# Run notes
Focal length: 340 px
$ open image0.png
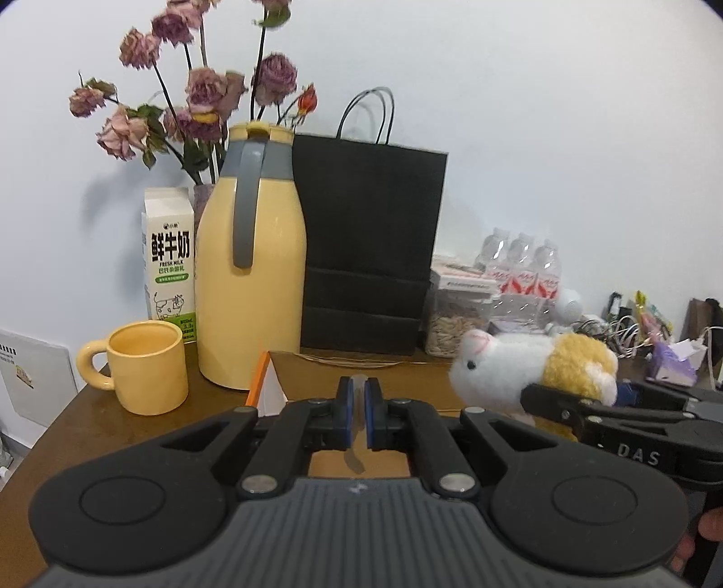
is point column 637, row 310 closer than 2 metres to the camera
Yes.
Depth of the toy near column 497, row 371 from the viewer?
0.203 metres.
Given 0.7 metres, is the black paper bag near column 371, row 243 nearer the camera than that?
Yes.
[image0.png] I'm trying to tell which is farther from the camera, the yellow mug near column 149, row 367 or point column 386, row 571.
The yellow mug near column 149, row 367.
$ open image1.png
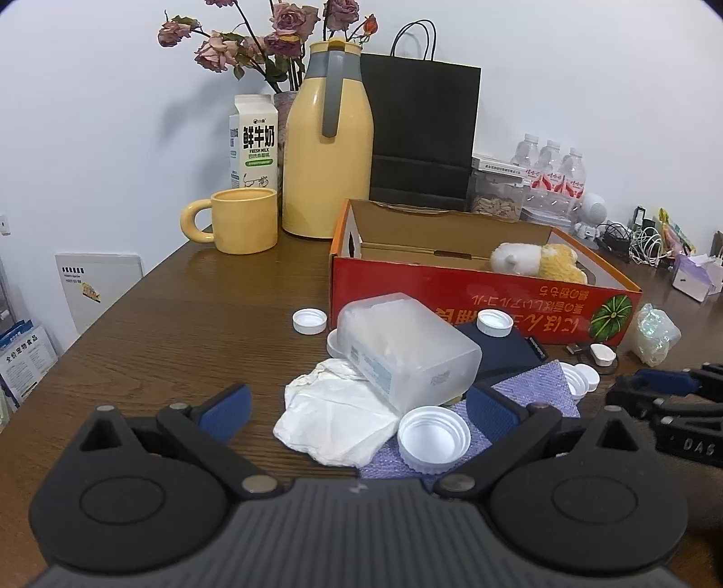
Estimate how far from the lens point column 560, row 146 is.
0.625 metres.
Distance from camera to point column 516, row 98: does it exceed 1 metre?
No.
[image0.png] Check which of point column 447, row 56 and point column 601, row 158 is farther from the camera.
Point column 601, row 158.
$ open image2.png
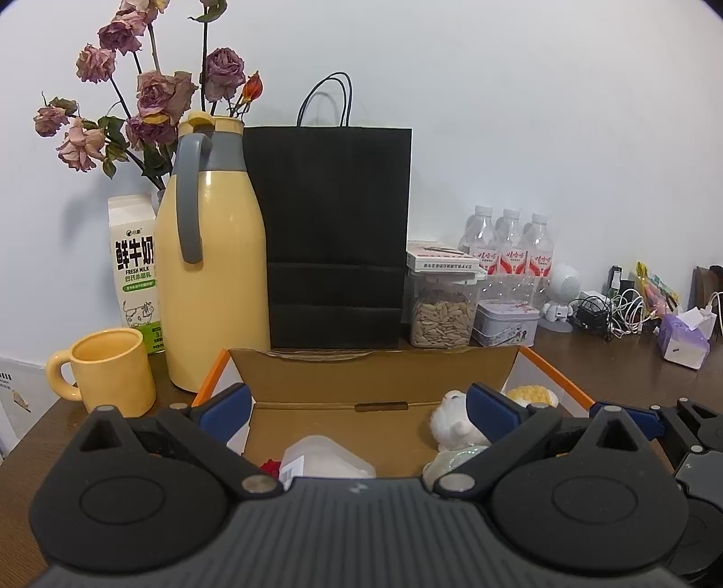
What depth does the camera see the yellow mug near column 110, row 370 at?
0.260 metres.
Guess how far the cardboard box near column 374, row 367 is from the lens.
0.337 metres.
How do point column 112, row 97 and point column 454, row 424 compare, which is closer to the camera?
Point column 454, row 424.
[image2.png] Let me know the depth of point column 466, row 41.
0.474 metres.
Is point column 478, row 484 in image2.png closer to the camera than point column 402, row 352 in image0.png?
Yes.
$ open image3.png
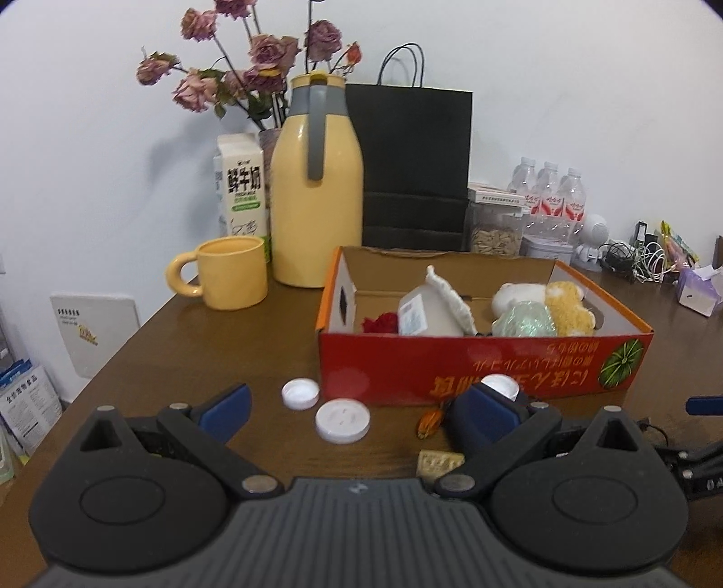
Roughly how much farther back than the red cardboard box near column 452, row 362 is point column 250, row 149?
0.258 metres.
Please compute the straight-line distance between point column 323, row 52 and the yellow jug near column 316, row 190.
0.234 metres.
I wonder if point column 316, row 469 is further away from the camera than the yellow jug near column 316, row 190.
No.
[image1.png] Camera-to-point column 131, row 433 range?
0.069 metres.
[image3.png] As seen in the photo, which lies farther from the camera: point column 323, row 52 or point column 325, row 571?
Point column 323, row 52.
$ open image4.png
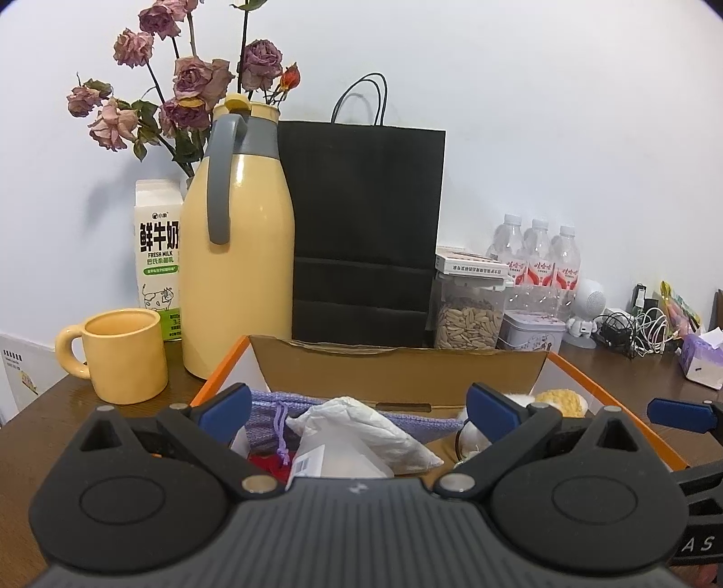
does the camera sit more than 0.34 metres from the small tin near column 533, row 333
Yes.
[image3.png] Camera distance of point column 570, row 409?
0.251 metres.
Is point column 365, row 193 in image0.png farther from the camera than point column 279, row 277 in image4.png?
Yes.
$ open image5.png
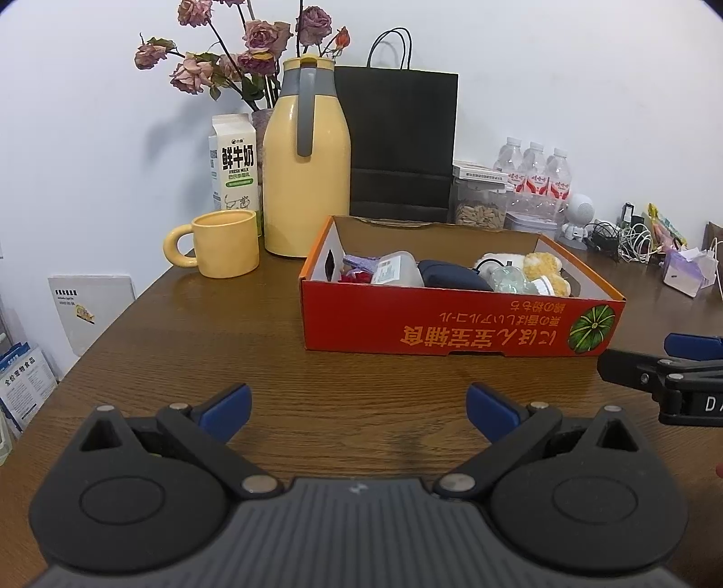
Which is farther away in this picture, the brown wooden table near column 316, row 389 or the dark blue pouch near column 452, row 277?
The dark blue pouch.
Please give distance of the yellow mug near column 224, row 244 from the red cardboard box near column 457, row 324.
0.306 metres.
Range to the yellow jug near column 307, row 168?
0.439 metres.
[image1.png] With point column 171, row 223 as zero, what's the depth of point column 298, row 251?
-0.295 metres.
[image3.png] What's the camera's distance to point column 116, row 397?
0.244 metres.
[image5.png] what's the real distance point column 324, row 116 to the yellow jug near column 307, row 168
0.082 metres.
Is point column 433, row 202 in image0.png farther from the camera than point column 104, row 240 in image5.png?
No.
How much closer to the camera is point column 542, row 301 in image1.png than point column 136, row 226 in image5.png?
0.463 metres.
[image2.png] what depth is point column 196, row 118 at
0.262 metres.
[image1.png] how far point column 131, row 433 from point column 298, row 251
0.402 metres.
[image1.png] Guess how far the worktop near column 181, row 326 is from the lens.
0.279 metres.
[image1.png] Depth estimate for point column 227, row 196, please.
0.451 metres.
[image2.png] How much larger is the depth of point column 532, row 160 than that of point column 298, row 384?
0.221 metres.
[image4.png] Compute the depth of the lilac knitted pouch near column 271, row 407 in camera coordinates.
0.189 metres.
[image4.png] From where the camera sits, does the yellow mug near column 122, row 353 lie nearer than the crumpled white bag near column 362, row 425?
No.
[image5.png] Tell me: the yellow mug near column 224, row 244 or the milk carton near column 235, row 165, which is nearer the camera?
The yellow mug.
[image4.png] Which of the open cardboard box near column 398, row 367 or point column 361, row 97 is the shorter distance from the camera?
The open cardboard box near column 398, row 367.
